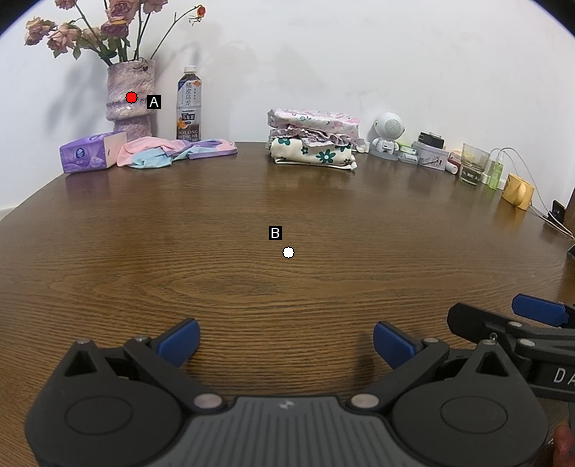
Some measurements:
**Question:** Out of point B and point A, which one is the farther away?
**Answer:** Point A is farther.

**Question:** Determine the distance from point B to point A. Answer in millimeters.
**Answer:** Around 563 mm.

